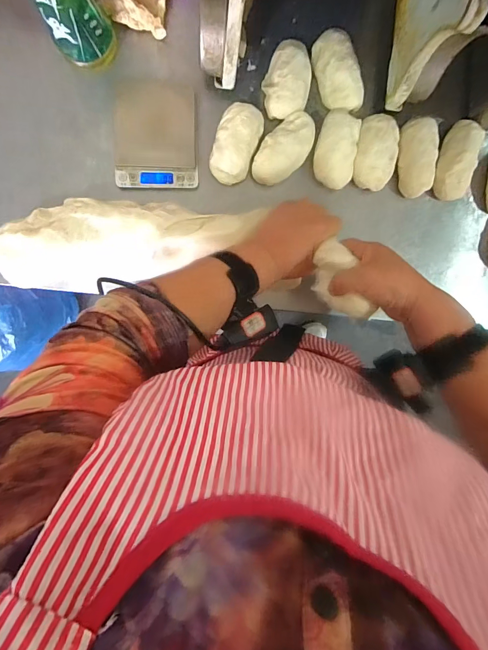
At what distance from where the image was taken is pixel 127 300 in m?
0.31

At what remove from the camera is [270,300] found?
63.8cm

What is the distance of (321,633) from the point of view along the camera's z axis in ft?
0.52

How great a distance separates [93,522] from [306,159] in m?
0.47

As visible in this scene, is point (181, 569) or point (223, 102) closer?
point (181, 569)

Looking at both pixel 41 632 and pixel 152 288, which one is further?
pixel 152 288

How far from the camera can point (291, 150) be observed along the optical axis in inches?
18.18

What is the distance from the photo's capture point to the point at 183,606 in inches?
6.16

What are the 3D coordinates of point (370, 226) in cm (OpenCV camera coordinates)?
(17.8, -13.9, 51.3)

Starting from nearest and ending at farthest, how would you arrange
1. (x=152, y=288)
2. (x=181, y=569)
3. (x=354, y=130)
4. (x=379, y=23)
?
(x=181, y=569), (x=152, y=288), (x=354, y=130), (x=379, y=23)

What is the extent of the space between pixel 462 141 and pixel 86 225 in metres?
0.49

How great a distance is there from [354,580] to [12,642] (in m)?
0.15

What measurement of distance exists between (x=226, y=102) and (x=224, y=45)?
81mm

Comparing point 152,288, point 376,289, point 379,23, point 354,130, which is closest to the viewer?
point 152,288

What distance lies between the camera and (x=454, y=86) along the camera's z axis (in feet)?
1.68

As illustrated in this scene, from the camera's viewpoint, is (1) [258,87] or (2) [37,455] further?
(1) [258,87]

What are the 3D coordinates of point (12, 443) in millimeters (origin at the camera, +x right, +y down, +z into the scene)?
(-130, 66, 205)

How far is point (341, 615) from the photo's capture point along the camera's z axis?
168 millimetres

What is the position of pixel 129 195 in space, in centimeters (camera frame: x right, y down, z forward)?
(-14.9, -16.9, 47.5)

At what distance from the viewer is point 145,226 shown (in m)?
0.44

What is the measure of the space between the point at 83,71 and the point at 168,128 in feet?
0.43

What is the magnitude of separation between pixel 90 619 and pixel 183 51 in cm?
57.8

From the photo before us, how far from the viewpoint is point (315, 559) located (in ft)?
0.61
